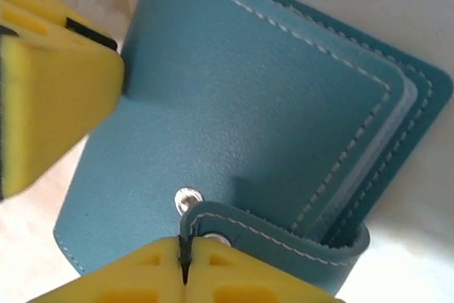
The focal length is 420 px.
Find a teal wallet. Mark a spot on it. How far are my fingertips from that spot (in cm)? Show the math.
Where the fingertips would meet: pixel (187, 261), depth ≈ 9.3 cm
Teal wallet: pixel (263, 111), depth ≈ 8.4 cm
Ahead = object depth - fingertip depth = 8.4 - 9.3 = -0.9 cm
Right of the fingertips ≈ 1.5 cm
Down from the fingertips ≈ -3.4 cm
Distance = √(ahead² + right² + down²) = √((-0.9)² + 1.5² + (-3.4)²) = 3.8 cm
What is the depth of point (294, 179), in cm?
8.4
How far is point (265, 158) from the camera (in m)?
0.086
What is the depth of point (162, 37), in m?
0.095
